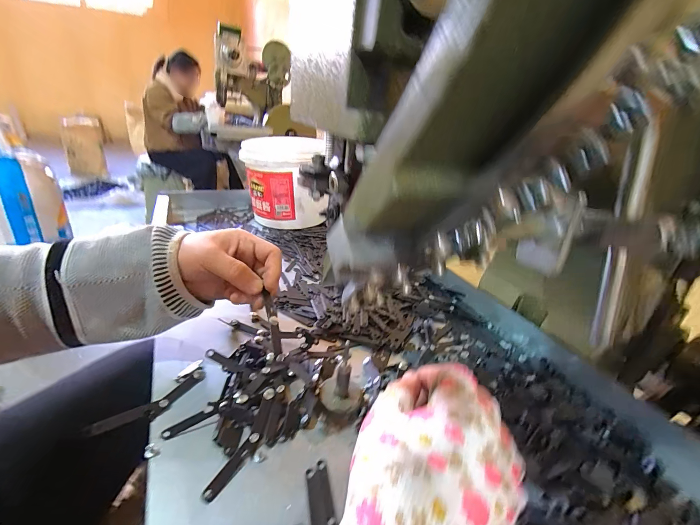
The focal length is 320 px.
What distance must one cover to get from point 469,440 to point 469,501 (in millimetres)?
23

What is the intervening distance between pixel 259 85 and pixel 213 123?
0.50 metres

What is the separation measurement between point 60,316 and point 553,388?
1.560 feet

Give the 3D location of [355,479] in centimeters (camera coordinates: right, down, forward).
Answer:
(0.3, 10.6, 15.5)

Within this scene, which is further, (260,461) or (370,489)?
(260,461)

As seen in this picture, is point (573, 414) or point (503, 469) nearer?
point (503, 469)

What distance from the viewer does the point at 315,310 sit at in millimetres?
409

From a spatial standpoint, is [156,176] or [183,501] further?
[156,176]

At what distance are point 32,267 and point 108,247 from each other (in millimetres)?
59

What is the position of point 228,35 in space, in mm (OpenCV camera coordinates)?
(-773, -1448, 2021)

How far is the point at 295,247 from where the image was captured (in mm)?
580

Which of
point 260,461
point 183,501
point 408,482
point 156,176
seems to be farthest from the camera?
point 156,176

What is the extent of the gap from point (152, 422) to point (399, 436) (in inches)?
8.68

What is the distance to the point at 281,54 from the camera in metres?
2.09

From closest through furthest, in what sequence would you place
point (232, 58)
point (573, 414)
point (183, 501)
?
point (183, 501) < point (573, 414) < point (232, 58)

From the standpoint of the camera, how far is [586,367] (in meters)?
0.35

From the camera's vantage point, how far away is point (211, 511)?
211 millimetres

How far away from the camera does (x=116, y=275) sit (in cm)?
29.0

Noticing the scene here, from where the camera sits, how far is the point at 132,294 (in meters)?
0.30

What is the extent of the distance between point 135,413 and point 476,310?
402 mm

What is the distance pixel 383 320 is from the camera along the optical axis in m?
0.39

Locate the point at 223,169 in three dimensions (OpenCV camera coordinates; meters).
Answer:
(-1.018, -0.752, 2.548)

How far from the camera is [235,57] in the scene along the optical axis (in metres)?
2.05
